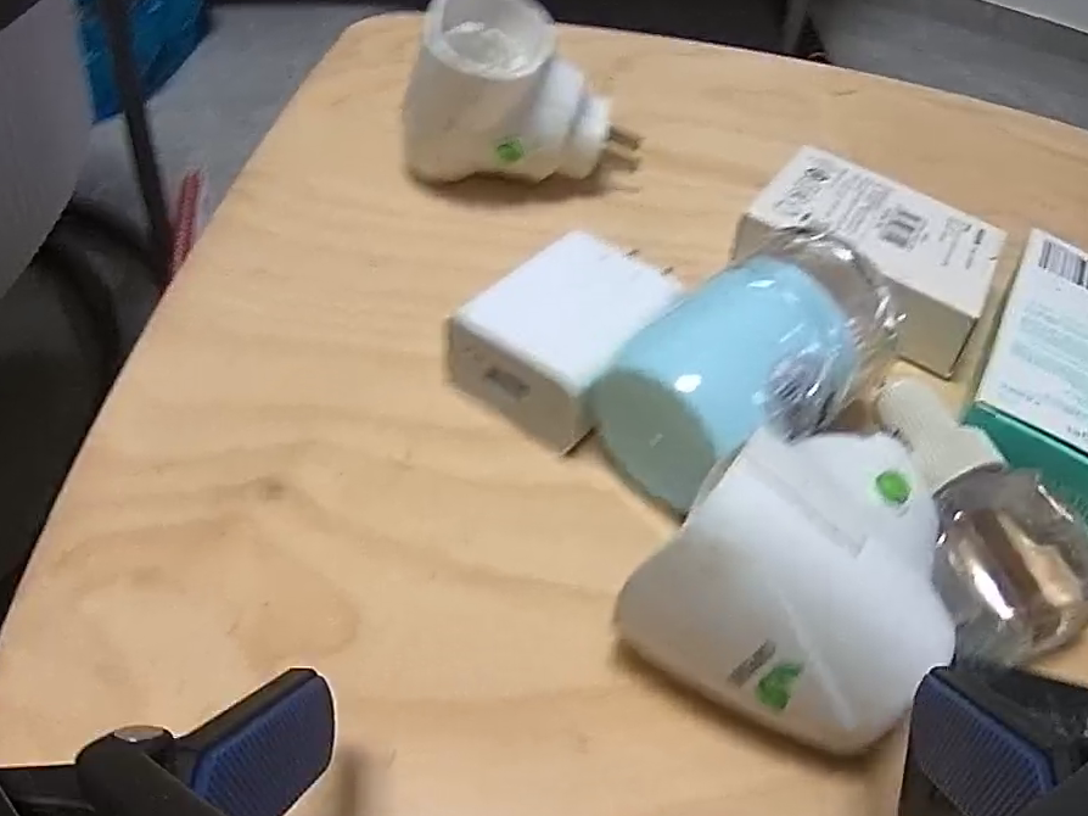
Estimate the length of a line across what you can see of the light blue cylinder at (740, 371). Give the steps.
True size ≈ 7.4 cm
Edges: (611, 461), (882, 274)
Size in the image = sqrt((882 - 611)^2 + (461 - 274)^2) = 329 px
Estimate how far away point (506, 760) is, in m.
0.16
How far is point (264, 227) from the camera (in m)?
0.25
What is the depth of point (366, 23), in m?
0.35
